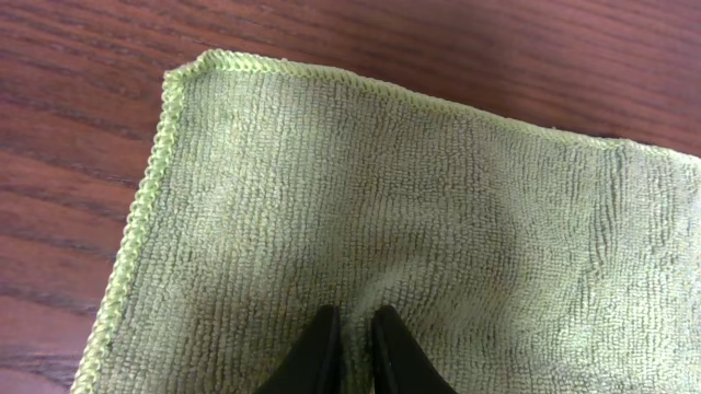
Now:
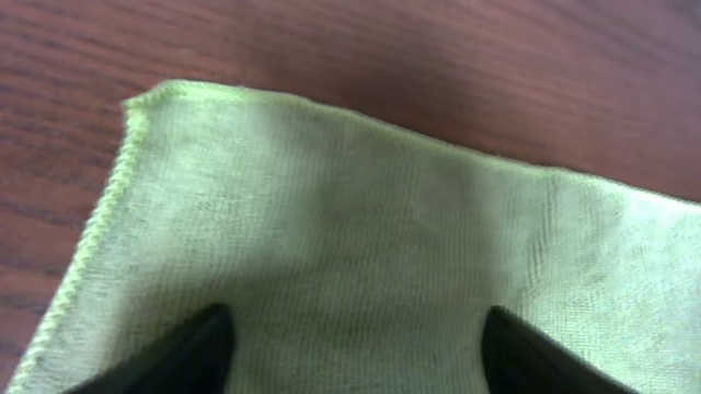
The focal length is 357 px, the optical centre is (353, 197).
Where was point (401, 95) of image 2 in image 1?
[451, 64]
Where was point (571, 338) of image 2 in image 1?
[637, 324]
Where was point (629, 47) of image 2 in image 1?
out of view
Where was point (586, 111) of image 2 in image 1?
[655, 75]
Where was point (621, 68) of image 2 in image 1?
out of view
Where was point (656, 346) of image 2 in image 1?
out of view
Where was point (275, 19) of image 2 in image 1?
out of view
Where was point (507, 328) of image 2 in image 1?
on the gripper
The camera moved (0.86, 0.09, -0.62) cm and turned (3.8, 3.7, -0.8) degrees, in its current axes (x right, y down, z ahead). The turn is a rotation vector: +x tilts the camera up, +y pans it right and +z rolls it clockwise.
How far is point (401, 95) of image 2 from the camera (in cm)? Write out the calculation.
Same point in image 1: (451, 64)
Lens distortion: small
With the camera's turn undone = (451, 64) rotated by (-3.8, -3.7, 0.8) degrees = (426, 93)
Parallax in x = 426 − 401 = 25 px
Pixels from centre = 426 − 353 = 73 px
Depth = (focal length × move right − pixels from centre × move ahead) ÷ parallax = (357 × 0.86 − 73 × (-0.62)) ÷ 25 = (307.02 − (-45.26)) ÷ 25 = 352.28 ÷ 25 = 14.1 cm
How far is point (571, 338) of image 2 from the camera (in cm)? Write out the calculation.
Same point in image 1: (637, 324)
Lens distortion: small
With the camera's turn undone = (637, 324) rotated by (-3.8, -3.7, 0.8) degrees = (606, 348)
Parallax in x = 606 − 571 = 35 px
Pixels from centre = 606 − 353 = 253 px
Depth = (focal length × move right − pixels from centre × move ahead) ÷ parallax = (357 × 0.86 − 253 × (-0.62)) ÷ 35 = (307.02 − (-156.86)) ÷ 35 = 463.88 ÷ 35 = 13.3 cm
